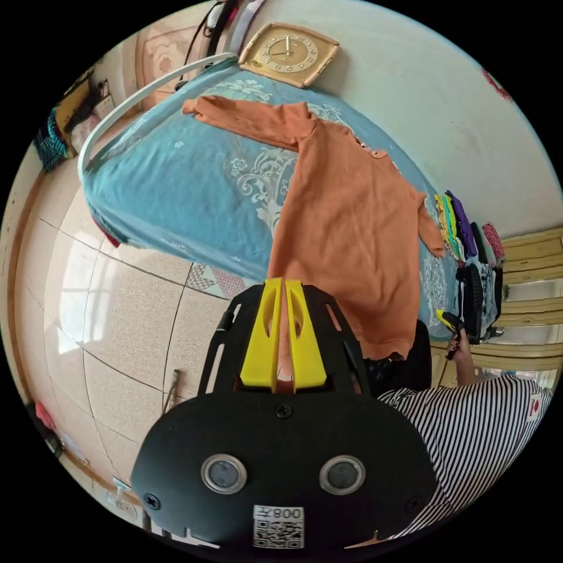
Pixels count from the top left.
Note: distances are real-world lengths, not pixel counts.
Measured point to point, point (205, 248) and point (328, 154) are 17.8 inches apart.
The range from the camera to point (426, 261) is 22.2 inches.
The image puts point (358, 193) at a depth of 16.5 inches.
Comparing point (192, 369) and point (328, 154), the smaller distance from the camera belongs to point (328, 154).
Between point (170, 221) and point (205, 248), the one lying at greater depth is point (205, 248).
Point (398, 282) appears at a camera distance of 17.5 inches.
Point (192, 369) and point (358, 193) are 41.9 inches apart.
